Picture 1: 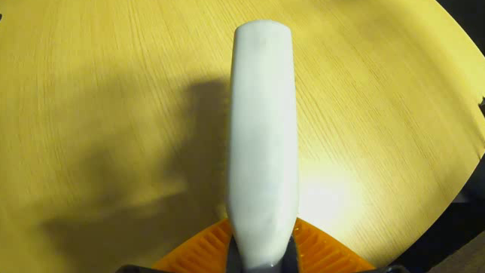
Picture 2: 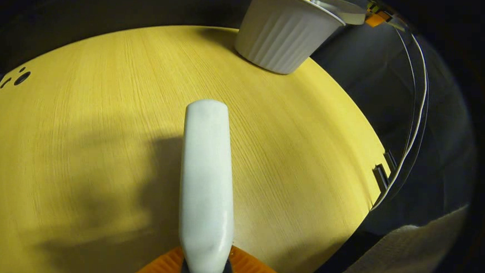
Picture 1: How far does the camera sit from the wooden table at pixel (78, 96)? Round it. About 7 inches from the camera.
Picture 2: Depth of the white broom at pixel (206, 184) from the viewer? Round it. It's roughly 4 inches from the lens.
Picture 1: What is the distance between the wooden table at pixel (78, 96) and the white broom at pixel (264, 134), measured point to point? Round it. Close to 7 inches.
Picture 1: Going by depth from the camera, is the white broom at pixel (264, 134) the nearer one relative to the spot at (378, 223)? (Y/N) Y
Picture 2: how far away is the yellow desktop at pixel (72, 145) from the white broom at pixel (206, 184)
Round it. They're about 6 inches apart.
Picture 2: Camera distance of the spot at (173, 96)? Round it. Somewhere near 8 inches.
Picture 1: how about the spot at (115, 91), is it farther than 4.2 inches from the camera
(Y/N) Y
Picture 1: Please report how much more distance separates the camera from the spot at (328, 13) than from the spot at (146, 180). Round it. 2 inches.
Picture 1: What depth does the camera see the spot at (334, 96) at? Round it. About 8 inches from the camera.
